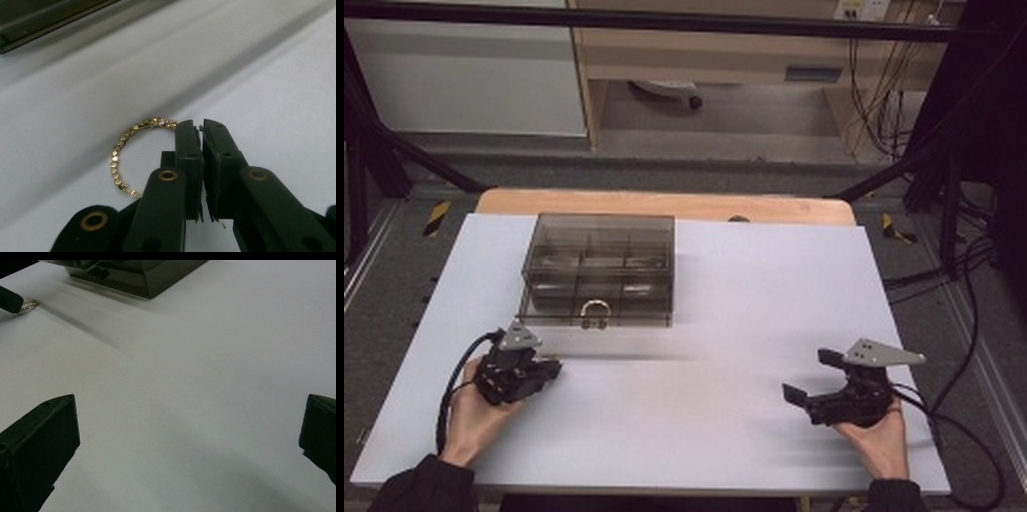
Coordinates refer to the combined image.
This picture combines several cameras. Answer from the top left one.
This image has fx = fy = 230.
Which one is closer to the lens, the point at (291,62) or the point at (21,224), in this image? The point at (21,224), it seems.
Which one is closer to the lens, the point at (50,235) or the point at (7,84), in this image? The point at (50,235), it seems.
Does the point at (52,42) fall at a range of less than 0.3 m from the camera? True or false? True
